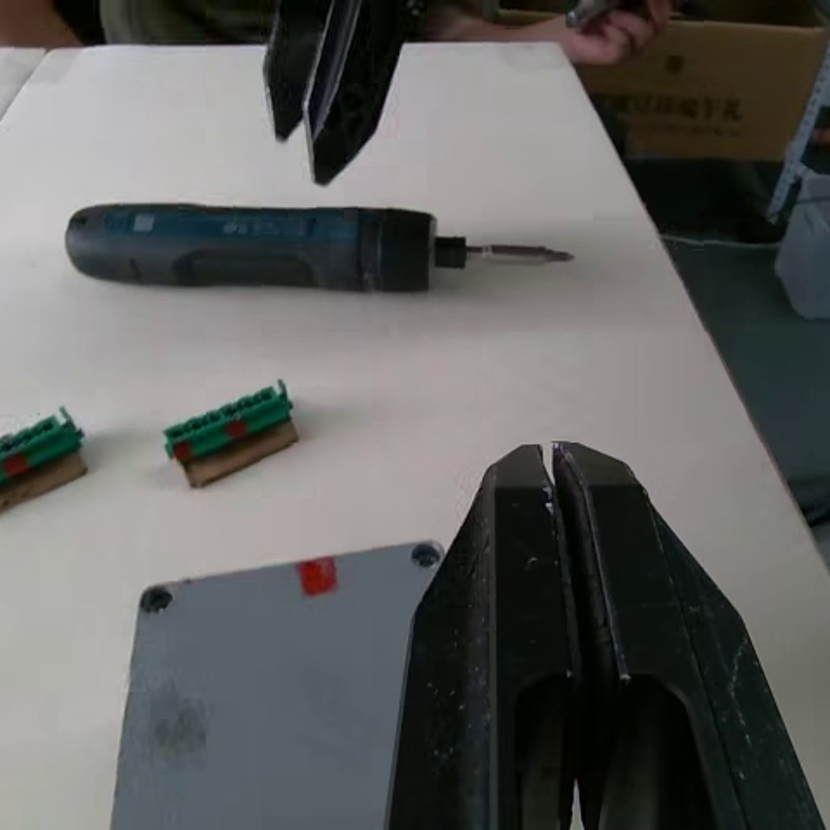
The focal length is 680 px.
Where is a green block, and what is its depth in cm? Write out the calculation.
Position in the image: (253, 414)
Edges: (166, 450), (287, 399)
Size in pixels = √((287 - 166)² + (450 - 399)²) = 131 px
Real size ≈ 4.8 cm
Depth = focal length · real size / size in pixels = 680 · 4.8 / 131 = 24.9 cm
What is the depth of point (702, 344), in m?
0.318
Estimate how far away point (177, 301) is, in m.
0.325
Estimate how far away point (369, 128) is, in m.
0.251
